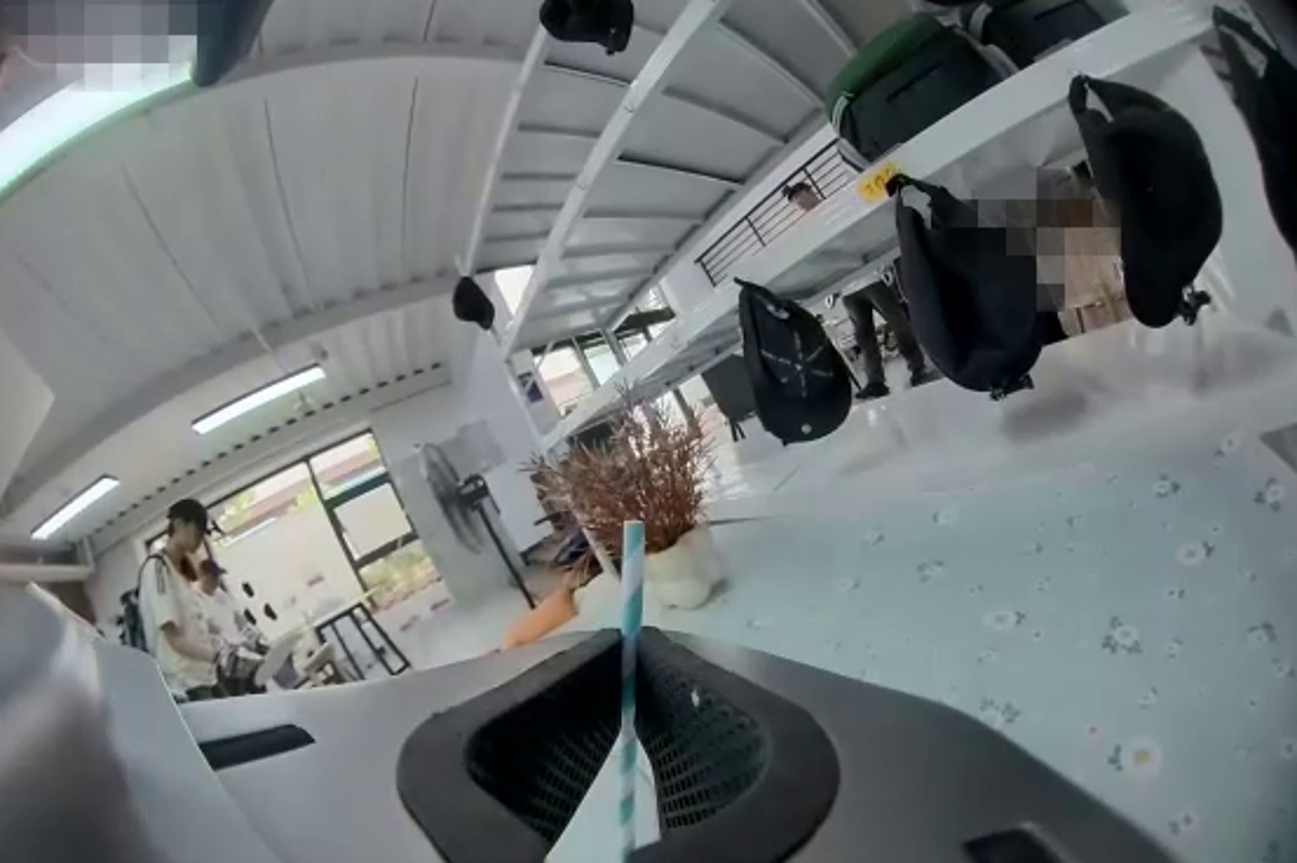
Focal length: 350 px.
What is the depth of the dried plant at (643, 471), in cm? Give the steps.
Real size ≈ 16.5 cm
Edges: (579, 519), (698, 432)
Size in pixels = √((698 - 579)² + (519 - 432)²) = 147 px
Distance = focal length · real size / size in pixels = 350 · 16.5 / 147 = 39.3 cm
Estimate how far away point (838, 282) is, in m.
0.841
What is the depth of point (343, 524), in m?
3.421
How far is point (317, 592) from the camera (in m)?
3.068
